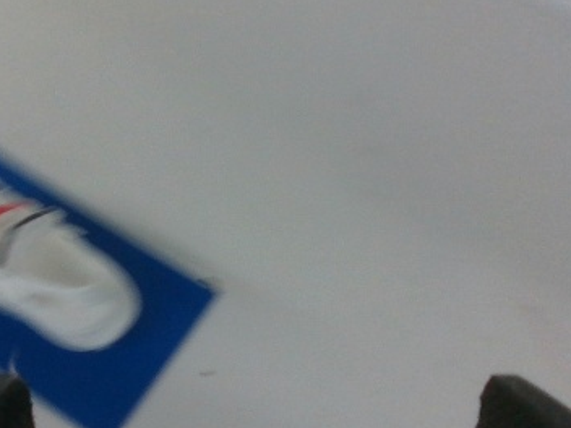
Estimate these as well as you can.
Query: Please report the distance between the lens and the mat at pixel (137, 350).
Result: 37.5 cm from the camera.
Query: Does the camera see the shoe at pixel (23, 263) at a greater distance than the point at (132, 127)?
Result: no
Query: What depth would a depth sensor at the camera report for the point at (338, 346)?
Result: It's 38.9 cm away.
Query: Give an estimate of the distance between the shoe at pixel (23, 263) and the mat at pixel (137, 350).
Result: The distance is about 7.5 cm.
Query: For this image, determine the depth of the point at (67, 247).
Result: I'd estimate 35.0 cm.
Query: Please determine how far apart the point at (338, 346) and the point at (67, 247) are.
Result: ~15.0 cm
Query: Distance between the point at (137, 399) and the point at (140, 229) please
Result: That's roughly 9.9 cm.
